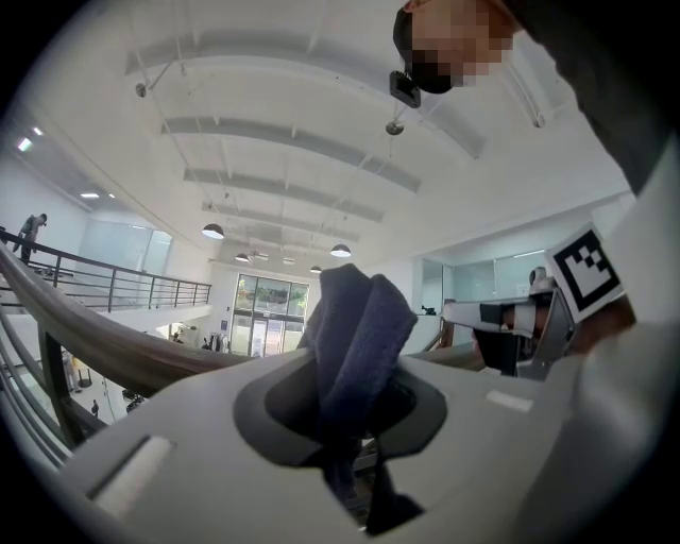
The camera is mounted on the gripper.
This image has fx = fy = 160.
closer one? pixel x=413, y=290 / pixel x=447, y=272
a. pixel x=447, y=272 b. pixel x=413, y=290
b. pixel x=413, y=290
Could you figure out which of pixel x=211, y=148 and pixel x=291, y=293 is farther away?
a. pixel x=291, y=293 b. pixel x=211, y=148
a. pixel x=291, y=293
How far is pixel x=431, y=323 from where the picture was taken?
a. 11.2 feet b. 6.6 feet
b. 6.6 feet
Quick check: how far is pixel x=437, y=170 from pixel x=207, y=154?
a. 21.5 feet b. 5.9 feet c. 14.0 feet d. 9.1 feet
c. 14.0 feet
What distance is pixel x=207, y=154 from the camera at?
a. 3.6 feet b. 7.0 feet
b. 7.0 feet
